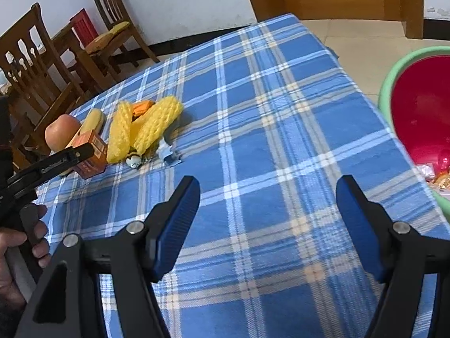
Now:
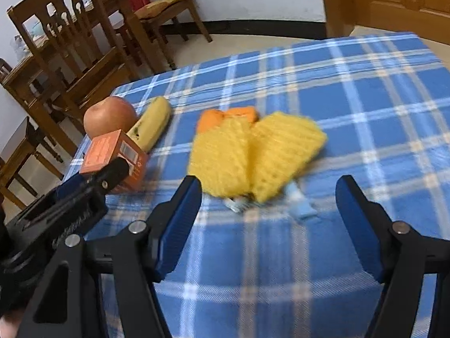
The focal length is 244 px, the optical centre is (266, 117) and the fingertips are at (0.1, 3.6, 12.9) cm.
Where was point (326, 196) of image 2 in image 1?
[187, 146]
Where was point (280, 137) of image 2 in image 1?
[154, 112]
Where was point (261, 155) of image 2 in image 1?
[143, 125]
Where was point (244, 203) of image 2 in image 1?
[139, 161]
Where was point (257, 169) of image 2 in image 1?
[139, 133]
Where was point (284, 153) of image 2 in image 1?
[154, 120]
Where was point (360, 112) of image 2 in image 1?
[222, 86]
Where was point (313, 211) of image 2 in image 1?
[172, 154]
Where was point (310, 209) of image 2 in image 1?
[169, 153]
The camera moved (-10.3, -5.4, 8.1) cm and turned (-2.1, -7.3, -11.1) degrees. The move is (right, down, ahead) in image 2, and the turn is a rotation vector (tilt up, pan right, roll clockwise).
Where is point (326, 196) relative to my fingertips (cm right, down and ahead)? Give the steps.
Match in image 1: (187, 146)
Lens distortion: too large to triangulate
Estimated depth: about 18.1 cm
Right of the camera: about 4.7 cm
Down from the camera: about 6.3 cm
Offset = (right, down, depth) - fingertips = (4.7, 6.3, 18.1) - (0.1, 3.6, 12.9) = (4.6, 2.7, 5.2) cm
Between the fingers? no
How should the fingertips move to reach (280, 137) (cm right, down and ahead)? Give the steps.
Match in image 1: (154, 112)
Lens distortion: too large to triangulate
Estimated depth: about 19.5 cm
Right of the camera = (x - centre x) * depth / focal length = (280 - 266) * 19.5 / 244 = 1.1 cm
Down from the camera = (y - centre y) * depth / focal length = (137 - 117) * 19.5 / 244 = 1.6 cm
Offset = (right, down, depth) - fingertips = (1.1, 1.6, 19.5) - (0.1, 3.6, 12.9) = (1.0, -2.0, 6.6) cm
Between the fingers? no
